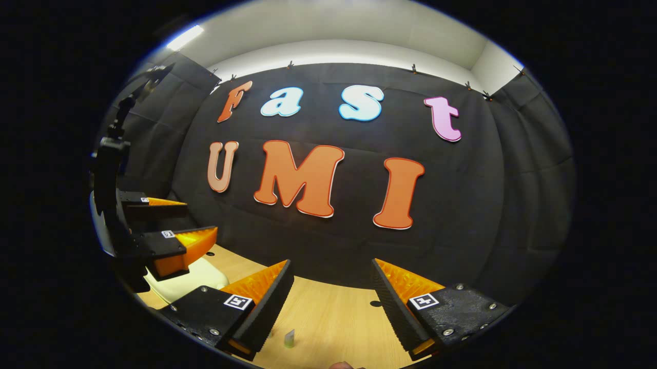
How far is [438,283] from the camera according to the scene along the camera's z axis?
0.544 meters

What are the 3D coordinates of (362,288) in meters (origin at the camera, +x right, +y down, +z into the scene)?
(0.148, 0.528, 0.631)

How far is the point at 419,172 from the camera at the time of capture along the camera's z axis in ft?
1.878

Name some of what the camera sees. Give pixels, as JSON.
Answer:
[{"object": "suitcase", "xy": [187, 279]}, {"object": "light wooden table", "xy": [333, 317]}]

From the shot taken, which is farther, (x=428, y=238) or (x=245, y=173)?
(x=245, y=173)

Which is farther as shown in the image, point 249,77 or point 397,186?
point 249,77

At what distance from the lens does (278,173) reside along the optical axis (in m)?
0.671

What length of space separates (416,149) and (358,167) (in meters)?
0.252

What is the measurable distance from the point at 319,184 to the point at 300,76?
0.717 meters

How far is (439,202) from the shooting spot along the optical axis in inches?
21.96

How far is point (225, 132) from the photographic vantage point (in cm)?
76.7

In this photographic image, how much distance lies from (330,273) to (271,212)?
41.0 cm

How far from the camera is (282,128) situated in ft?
2.263

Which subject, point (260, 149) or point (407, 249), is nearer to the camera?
point (407, 249)

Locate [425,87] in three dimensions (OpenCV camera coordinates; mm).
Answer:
(463, -562, 553)

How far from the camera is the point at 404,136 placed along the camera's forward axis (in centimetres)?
58.3

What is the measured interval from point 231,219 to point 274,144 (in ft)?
1.616

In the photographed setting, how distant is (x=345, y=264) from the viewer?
2.088ft
